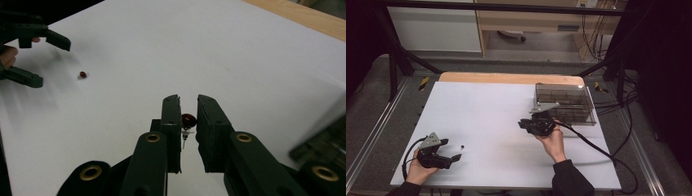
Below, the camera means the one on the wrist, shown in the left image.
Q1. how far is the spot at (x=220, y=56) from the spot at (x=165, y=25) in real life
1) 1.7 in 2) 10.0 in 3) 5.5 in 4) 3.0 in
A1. 3

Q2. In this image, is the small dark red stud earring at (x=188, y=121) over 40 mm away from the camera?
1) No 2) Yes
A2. 2

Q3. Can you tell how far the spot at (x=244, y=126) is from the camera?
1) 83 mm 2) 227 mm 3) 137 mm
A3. 2

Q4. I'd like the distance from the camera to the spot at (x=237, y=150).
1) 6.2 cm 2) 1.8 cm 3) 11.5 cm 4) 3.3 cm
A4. 1

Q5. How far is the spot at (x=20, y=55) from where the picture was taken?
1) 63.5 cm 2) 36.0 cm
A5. 2

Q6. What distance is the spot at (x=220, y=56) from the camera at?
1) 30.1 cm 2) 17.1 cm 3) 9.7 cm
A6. 1

